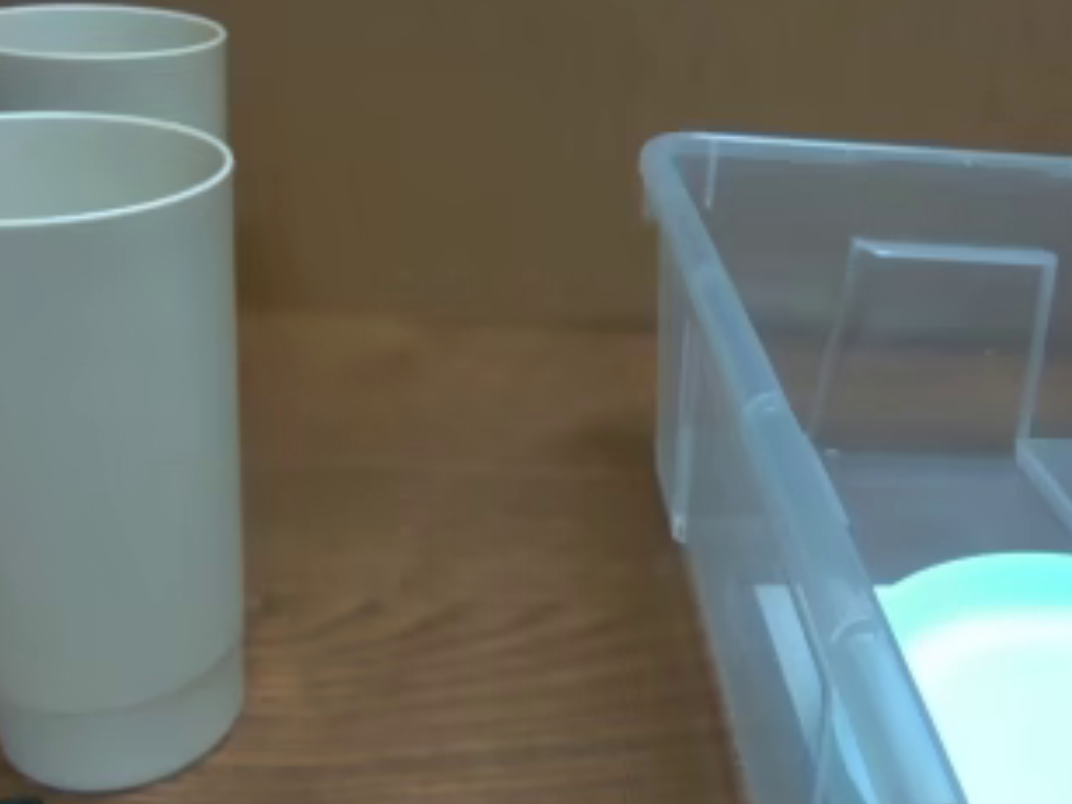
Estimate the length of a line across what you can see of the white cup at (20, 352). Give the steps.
Actual size: about 17.7 cm
Edge pixels: (14, 117), (32, 778)
Size in pixels = sqrt((32 - 14)^2 + (778 - 117)^2) = 661 px
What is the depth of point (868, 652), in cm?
18.9
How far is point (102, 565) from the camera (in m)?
0.27
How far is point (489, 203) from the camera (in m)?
0.58
